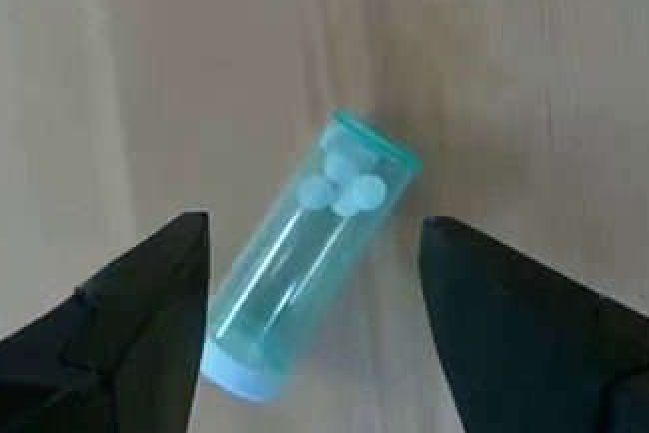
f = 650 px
[request] From the camera's view, the space between the white cap at column 252, row 384 and the teal-green medicine bottle at column 354, row 174 lies on which side of the white cap at column 252, row 384, left or right?
[reply] right
[request] Which way in the image would the white cap at column 252, row 384 need to slide to cover the teal-green medicine bottle at column 354, row 174, right or left?
[reply] right
